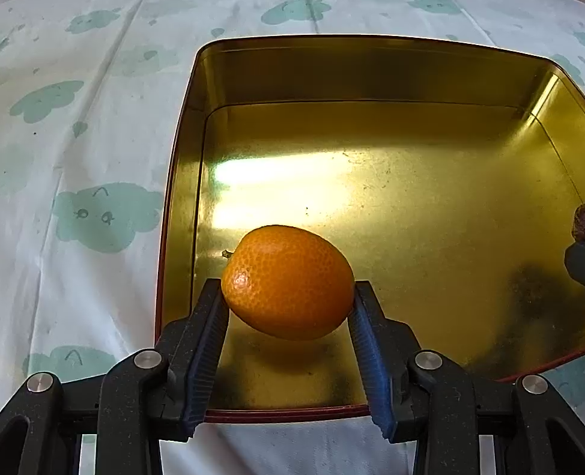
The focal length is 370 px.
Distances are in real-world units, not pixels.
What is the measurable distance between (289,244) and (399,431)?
0.061 meters

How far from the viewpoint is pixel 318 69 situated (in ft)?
0.641

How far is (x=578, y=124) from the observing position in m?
0.177

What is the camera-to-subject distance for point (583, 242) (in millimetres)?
130

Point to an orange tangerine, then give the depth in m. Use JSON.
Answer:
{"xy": [287, 290], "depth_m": 0.103}

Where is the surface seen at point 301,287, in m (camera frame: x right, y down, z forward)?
(0.002, 0.014, 0.103)

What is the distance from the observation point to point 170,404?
0.231 ft

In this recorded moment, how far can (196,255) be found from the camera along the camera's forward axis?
0.552 ft

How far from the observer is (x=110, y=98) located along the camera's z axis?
223mm

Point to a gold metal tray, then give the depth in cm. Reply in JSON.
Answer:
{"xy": [404, 122], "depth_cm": 21.4}

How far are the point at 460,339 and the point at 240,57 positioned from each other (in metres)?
0.181

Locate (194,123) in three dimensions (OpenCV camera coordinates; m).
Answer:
(-0.048, -0.056, 0.172)

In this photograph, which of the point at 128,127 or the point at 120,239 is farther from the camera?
the point at 128,127

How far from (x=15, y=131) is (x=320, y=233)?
23.3cm

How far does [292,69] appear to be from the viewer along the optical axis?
0.195 m

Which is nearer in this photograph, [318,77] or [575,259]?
[575,259]

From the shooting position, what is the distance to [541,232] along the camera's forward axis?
179 mm

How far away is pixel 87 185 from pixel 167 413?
16.3 centimetres

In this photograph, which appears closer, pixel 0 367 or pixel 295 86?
pixel 0 367
